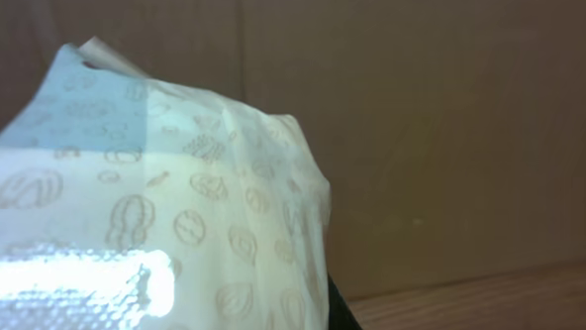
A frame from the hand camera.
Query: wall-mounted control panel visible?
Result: No
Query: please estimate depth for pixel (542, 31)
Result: 30.1 cm
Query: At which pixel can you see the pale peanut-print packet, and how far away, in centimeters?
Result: (166, 236), 6.0 cm
